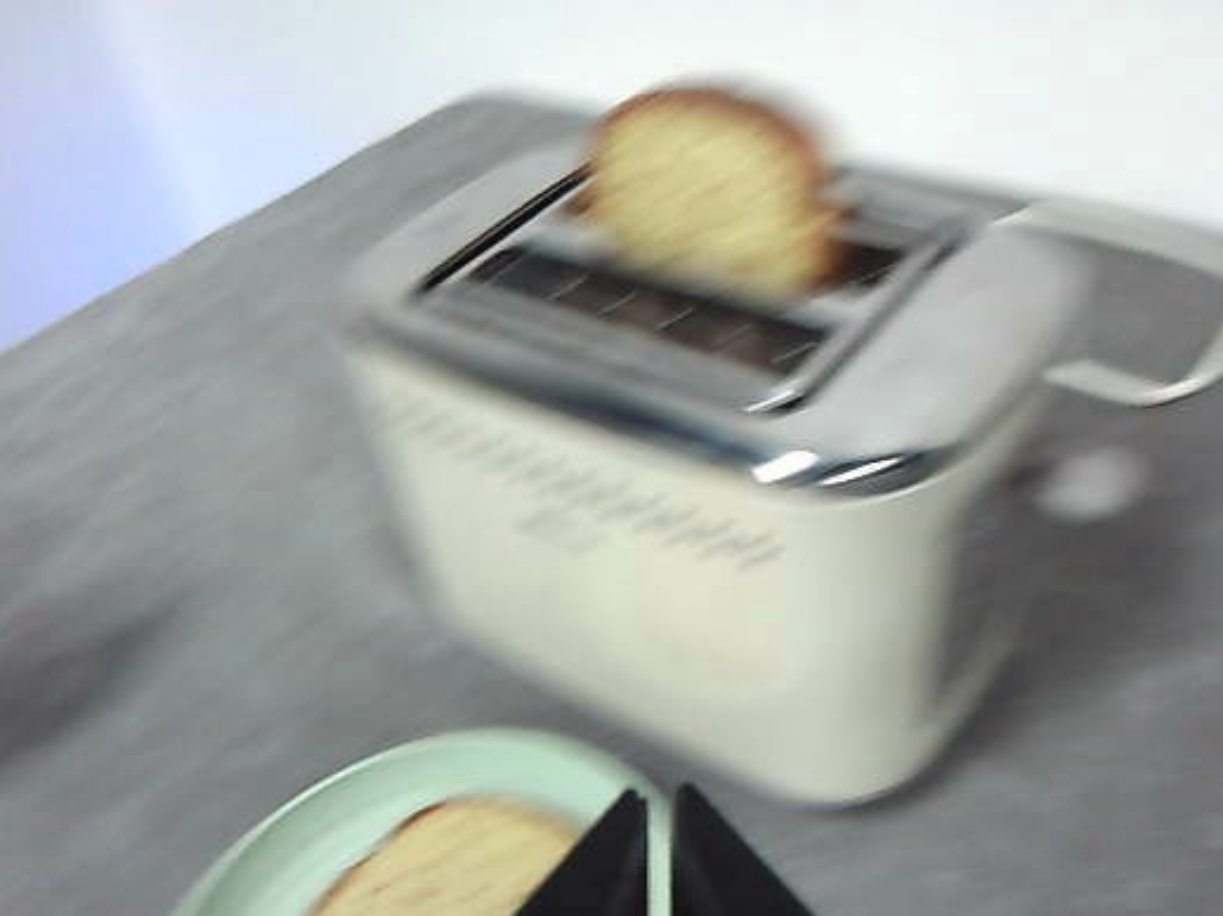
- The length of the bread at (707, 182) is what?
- approximately 9.4 cm
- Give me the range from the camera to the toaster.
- approximately 31.4 cm
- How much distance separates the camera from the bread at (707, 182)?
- approximately 36.5 cm
